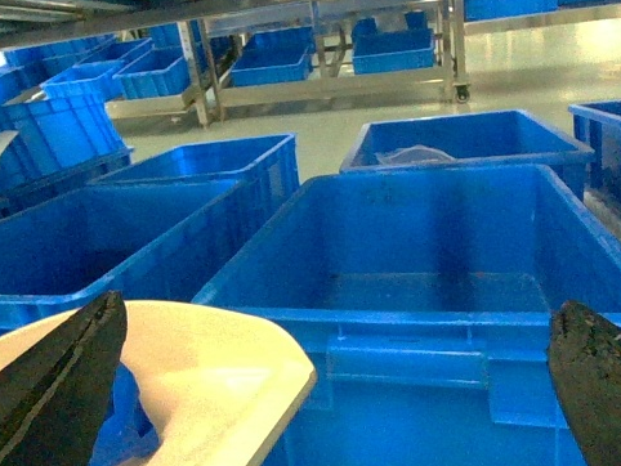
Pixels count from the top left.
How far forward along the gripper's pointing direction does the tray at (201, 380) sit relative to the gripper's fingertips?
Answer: Around 5.3 in to go.
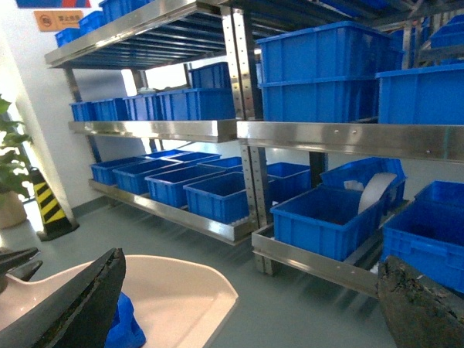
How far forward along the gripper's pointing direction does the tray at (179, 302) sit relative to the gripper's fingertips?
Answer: Around 5.3 in to go.
